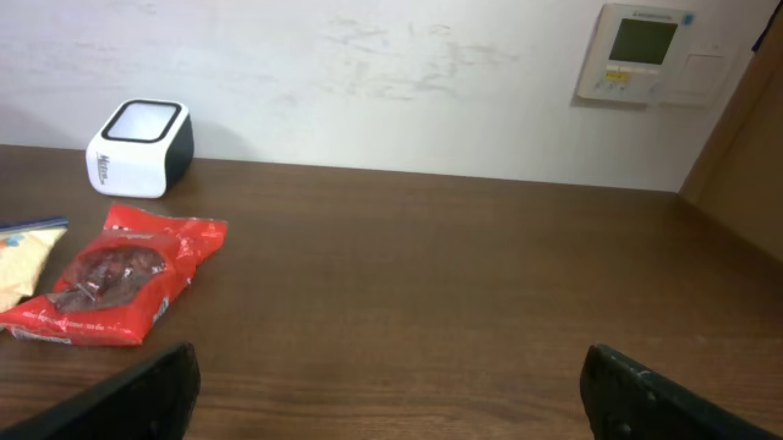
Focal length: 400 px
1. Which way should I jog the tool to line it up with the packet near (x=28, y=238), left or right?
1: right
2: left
2
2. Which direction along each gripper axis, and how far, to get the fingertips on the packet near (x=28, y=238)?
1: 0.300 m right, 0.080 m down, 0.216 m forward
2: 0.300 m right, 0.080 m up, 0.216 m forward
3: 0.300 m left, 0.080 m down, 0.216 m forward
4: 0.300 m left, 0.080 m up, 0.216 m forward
3
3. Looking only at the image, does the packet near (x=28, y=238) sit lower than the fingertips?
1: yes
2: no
2
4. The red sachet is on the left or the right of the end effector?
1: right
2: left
2
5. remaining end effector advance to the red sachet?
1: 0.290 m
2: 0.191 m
2
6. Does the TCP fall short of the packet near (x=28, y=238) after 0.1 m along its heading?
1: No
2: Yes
2
